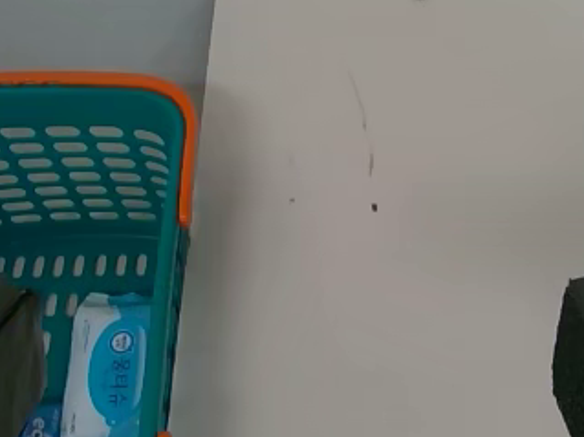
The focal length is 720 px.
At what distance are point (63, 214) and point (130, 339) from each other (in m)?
0.146

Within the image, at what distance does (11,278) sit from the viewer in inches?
25.75

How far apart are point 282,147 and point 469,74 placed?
157mm

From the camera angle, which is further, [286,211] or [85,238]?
[85,238]

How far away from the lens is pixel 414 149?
51.8cm

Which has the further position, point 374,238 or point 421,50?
point 421,50

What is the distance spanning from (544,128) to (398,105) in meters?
0.110

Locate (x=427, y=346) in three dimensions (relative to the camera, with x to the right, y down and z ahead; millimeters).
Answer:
(86, 81, 448)

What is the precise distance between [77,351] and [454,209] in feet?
1.011

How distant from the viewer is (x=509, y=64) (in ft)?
1.797

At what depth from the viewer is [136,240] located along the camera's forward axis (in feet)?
2.153

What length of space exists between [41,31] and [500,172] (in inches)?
16.98

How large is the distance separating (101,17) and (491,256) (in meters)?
0.404

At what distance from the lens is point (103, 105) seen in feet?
1.704

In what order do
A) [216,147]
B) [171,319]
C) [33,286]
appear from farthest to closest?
1. [33,286]
2. [216,147]
3. [171,319]

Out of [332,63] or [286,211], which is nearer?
[286,211]

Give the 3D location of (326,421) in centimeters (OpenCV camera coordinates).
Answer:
(2.1, 12.3, 43.1)

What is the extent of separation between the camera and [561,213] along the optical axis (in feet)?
1.595

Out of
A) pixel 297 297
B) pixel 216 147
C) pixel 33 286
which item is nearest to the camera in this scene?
pixel 297 297

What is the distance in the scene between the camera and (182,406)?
44.3 centimetres

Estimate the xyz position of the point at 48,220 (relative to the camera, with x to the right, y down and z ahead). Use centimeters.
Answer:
(-21.4, 0.2, 64.7)

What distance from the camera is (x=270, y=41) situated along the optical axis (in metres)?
0.572

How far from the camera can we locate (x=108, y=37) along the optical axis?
0.670 meters
